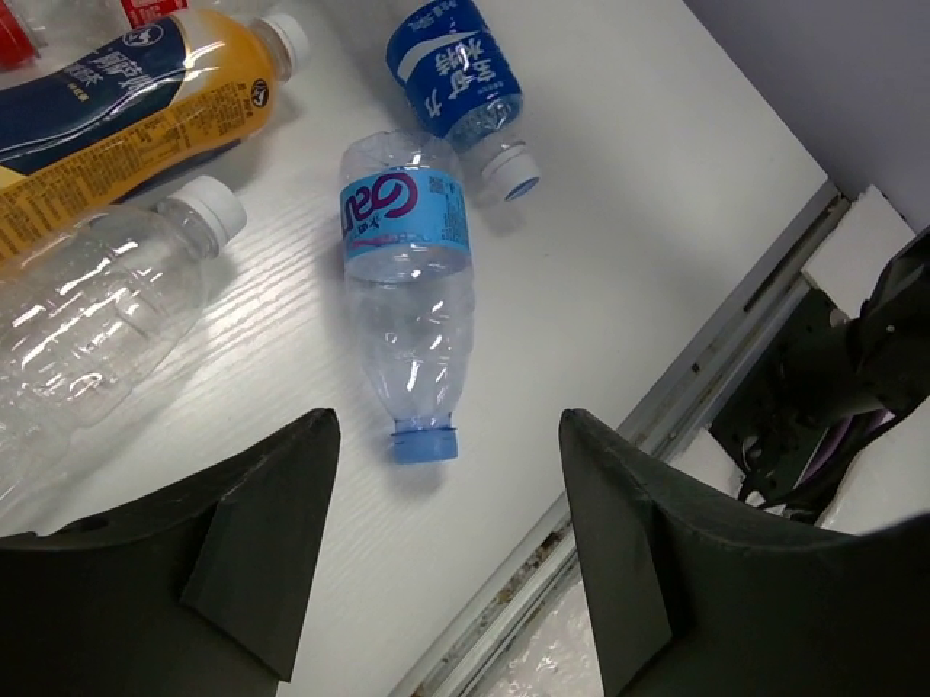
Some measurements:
Q1. Once the photo is flipped top to bottom, which side of the frame holds the orange bottle located at (115, 109), left or right?
A1. left

Q2. To back away from the orange bottle located at (115, 109), should the gripper move toward the left or right side of the image?
A2. right

